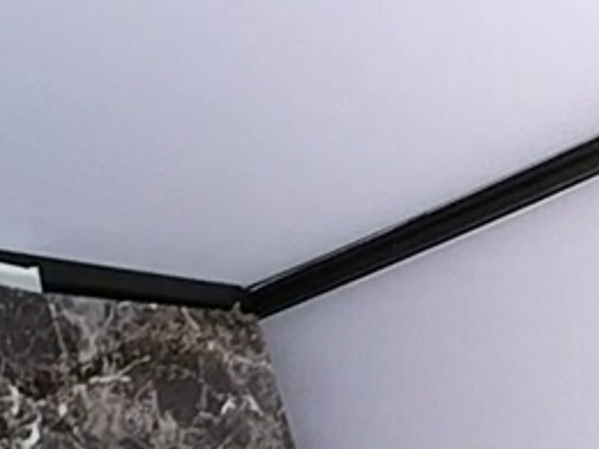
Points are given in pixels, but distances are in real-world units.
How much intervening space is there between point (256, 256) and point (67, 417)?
1.049 ft

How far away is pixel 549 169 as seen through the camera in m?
0.78

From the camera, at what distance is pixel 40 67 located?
1.157ft

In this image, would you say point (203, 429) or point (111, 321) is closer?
point (111, 321)

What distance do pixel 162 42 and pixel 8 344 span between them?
221 millimetres

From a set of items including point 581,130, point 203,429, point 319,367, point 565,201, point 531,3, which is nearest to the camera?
point 531,3

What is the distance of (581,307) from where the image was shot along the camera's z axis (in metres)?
0.77

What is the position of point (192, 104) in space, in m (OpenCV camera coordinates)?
(-0.060, -0.069, 0.448)

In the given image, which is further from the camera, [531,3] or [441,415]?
[441,415]

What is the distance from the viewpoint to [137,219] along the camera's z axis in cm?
57.2

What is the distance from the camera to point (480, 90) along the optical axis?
1.869 ft

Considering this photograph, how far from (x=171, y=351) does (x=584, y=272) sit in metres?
0.42

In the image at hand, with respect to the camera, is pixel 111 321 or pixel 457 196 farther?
pixel 457 196

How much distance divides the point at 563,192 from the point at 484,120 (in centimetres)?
21.6

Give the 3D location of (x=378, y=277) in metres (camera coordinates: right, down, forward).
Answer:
(0.088, 0.057, 0.869)

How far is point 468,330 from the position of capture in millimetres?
818

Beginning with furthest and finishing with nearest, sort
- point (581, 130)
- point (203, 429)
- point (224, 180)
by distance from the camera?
point (581, 130), point (203, 429), point (224, 180)

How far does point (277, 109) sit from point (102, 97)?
129mm

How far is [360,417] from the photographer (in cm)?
84.5

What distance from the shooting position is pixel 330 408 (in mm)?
860

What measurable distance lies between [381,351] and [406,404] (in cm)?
6.4

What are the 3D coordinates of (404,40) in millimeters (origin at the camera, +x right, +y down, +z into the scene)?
(64, -109, 462)

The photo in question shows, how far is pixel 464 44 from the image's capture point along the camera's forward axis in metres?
0.49
